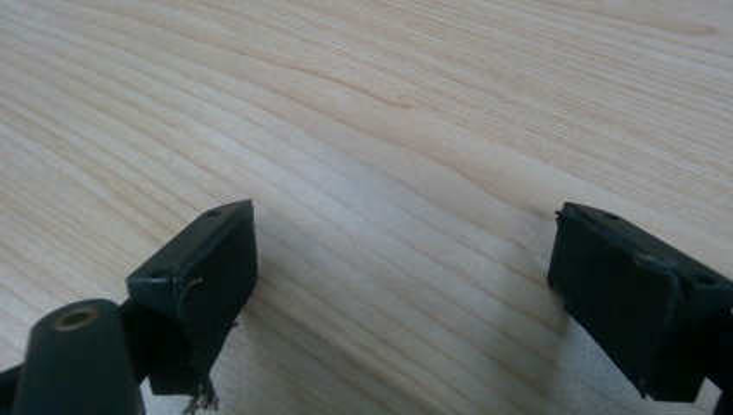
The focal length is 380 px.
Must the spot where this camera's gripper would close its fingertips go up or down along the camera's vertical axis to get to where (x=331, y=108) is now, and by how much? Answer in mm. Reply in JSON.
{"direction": "up", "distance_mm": 41}

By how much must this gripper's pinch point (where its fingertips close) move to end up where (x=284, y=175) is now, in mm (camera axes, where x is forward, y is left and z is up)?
(7, 35, 17)

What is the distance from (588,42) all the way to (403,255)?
0.383ft

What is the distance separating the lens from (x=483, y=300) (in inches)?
4.01

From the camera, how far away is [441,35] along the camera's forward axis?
0.15 m

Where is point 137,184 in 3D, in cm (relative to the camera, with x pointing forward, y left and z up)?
(11.8, 7.2, 0.7)

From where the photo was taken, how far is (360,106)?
0.433 ft

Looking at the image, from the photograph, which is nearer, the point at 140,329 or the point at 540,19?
the point at 140,329

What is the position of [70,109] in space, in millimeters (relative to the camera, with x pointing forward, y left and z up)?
(131, 104, 34)

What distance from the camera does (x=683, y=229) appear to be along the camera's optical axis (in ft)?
0.36

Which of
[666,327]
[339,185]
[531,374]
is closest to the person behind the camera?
[666,327]

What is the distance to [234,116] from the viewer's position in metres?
0.13

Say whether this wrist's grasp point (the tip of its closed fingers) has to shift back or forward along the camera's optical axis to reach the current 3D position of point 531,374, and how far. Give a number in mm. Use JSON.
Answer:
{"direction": "back", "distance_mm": 19}

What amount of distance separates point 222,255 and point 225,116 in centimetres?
7.2

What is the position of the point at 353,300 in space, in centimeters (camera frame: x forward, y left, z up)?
(10.2, 0.3, -2.5)

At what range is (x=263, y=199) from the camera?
11.5 cm

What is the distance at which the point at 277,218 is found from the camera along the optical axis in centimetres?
11.3

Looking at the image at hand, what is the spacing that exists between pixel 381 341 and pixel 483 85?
9.6 cm

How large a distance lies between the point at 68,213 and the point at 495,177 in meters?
0.13

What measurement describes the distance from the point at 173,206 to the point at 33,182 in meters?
0.05

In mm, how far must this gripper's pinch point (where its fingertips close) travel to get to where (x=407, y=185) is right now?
15

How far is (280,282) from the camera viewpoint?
4.09 inches

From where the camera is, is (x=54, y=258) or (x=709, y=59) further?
(x=709, y=59)

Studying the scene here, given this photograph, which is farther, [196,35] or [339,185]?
[196,35]

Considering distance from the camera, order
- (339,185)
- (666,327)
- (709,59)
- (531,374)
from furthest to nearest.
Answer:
(709,59) > (339,185) > (531,374) > (666,327)

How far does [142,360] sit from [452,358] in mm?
69

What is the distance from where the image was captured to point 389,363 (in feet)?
0.31
